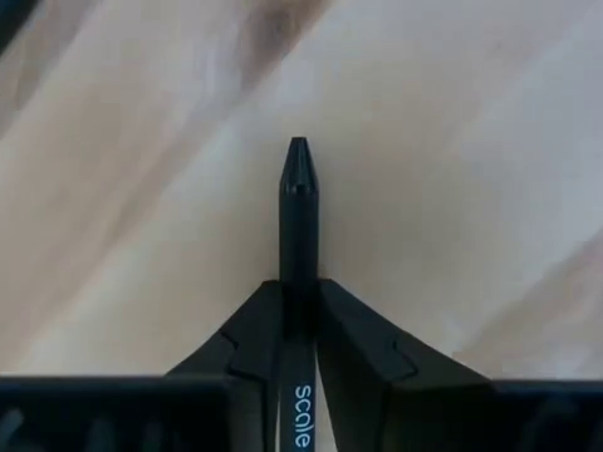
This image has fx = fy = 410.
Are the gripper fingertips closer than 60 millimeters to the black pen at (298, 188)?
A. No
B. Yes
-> B. Yes
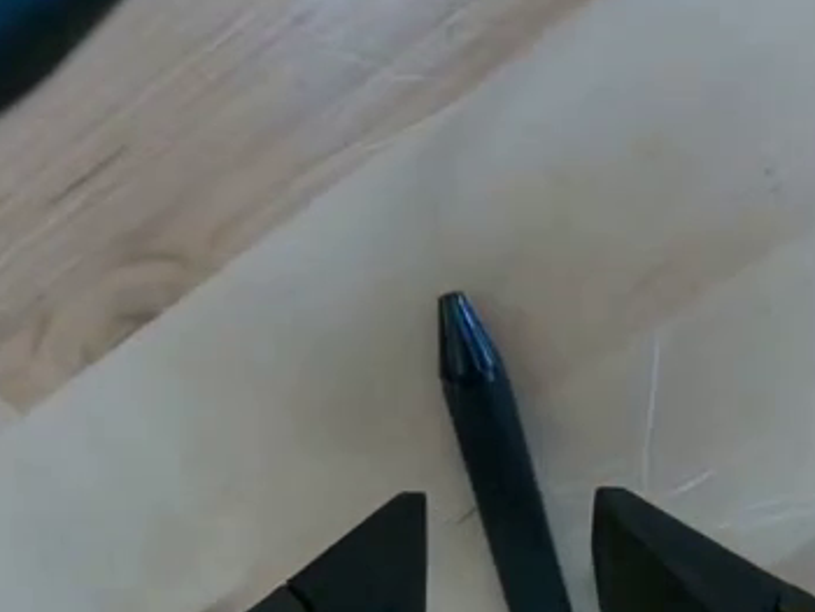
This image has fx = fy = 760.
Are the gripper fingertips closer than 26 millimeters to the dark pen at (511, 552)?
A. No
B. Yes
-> B. Yes
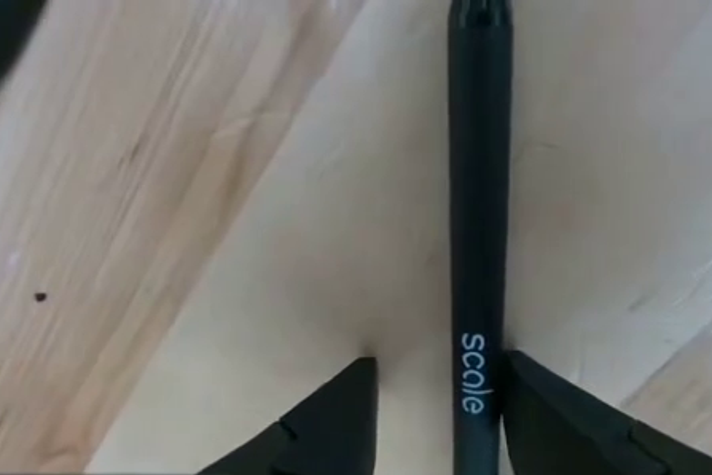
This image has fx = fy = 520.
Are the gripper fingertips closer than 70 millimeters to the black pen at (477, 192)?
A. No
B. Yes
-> B. Yes
